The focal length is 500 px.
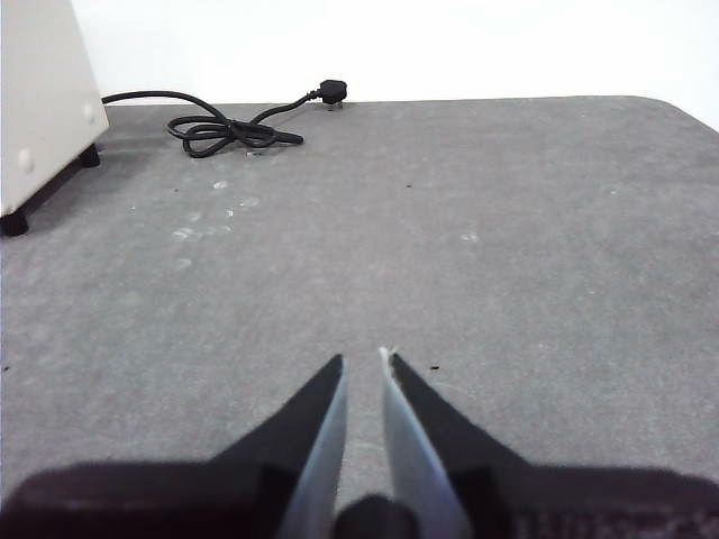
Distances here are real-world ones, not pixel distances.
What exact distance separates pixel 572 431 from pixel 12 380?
0.303m

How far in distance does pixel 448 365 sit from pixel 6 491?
0.224m

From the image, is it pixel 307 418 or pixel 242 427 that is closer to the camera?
pixel 307 418

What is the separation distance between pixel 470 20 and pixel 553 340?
513 millimetres

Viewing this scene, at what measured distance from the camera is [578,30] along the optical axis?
670 millimetres

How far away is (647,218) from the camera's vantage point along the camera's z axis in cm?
42.7

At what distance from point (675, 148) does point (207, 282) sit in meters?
0.509

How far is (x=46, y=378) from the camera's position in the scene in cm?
28.5

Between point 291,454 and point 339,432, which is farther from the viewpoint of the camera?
point 339,432

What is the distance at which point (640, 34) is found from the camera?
2.202ft

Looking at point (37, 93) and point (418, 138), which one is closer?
point (37, 93)

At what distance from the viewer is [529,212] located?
0.439 meters

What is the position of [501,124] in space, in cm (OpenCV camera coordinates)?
(16.6, -17.9, 63.3)

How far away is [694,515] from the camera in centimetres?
5.2

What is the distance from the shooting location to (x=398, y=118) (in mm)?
662

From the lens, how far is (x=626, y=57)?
69.0 centimetres

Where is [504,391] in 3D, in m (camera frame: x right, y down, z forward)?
(0.074, 0.067, 0.274)
